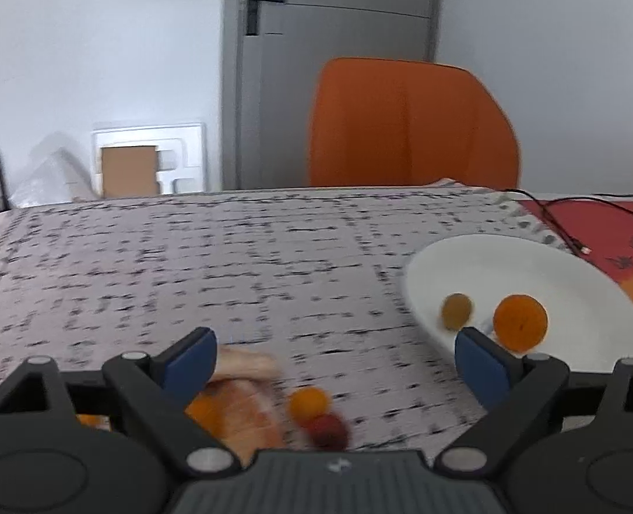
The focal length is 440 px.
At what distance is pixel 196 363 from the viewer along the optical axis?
0.126m

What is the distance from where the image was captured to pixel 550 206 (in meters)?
0.577

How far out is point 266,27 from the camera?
1466 millimetres

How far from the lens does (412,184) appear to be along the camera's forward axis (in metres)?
0.857

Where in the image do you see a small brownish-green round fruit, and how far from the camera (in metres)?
(457, 310), 0.312 metres

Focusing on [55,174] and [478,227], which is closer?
[478,227]

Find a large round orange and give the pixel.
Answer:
(520, 321)

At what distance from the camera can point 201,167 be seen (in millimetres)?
1669

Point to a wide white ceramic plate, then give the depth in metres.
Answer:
(575,283), 0.342 metres

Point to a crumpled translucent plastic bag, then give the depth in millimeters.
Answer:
(55, 181), 1380 millimeters

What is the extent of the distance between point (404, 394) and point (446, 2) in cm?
172.7

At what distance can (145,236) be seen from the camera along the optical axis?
16.85 inches

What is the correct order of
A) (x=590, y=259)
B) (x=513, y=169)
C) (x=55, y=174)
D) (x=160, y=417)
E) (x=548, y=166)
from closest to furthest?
(x=160, y=417)
(x=590, y=259)
(x=513, y=169)
(x=548, y=166)
(x=55, y=174)

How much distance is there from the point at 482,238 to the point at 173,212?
33.3 cm

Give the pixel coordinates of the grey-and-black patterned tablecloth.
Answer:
(203, 261)

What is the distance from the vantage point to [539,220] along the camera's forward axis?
509mm

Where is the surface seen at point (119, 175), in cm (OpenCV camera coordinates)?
(-78.0, -31.1, 156.8)

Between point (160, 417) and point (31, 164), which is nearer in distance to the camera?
point (160, 417)

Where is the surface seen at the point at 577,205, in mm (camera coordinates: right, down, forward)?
(408, -76, 590)

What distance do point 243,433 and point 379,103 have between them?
0.699 m

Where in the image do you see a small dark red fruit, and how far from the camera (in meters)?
(329, 430), 0.225 meters

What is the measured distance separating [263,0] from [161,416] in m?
1.665

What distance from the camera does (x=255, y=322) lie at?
31.9 cm
